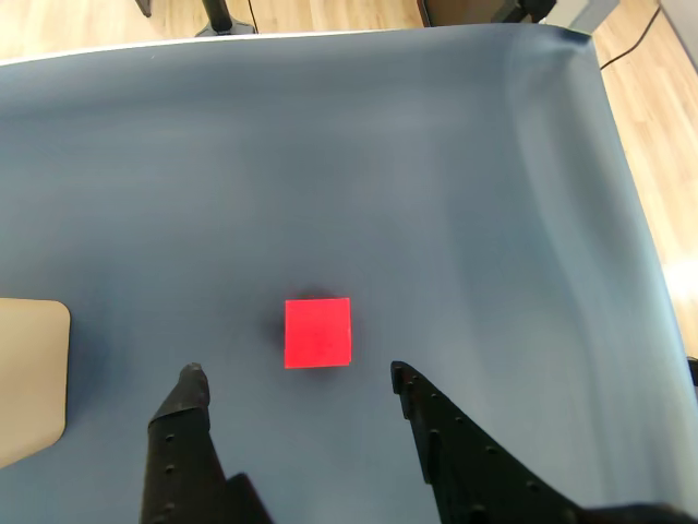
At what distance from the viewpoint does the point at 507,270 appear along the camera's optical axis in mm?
255

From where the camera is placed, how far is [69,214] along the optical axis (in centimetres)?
22.8

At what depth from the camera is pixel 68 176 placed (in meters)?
0.232

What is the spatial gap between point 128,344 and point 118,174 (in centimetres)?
8.8

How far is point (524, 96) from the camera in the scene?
27.5cm

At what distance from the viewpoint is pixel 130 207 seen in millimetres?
235

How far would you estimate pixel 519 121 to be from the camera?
10.79 inches

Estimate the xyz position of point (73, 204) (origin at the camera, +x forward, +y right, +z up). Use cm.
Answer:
(22.9, -13.8, 2.2)

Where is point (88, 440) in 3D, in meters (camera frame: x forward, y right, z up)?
(0.197, -0.119, -0.091)

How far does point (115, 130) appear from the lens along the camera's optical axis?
0.785 feet

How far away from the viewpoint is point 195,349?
0.221m

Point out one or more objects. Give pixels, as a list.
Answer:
- box (29,377)
- red cube (319,331)
